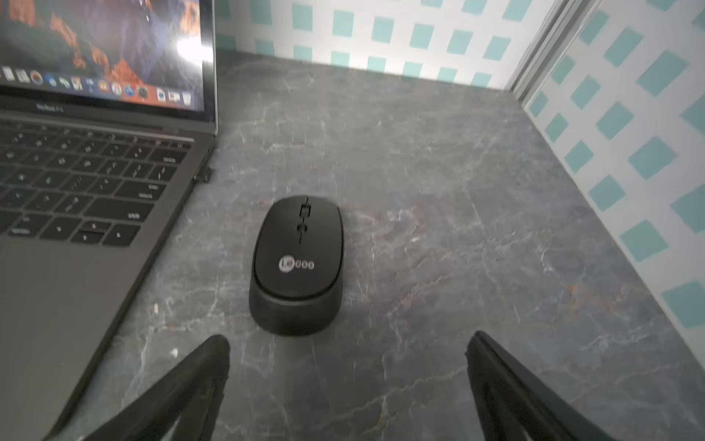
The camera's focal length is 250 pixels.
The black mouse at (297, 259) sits 7.0 cm from the gripper's fingertips.
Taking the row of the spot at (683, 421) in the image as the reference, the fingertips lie above it.
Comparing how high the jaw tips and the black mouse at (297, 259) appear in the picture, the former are lower.
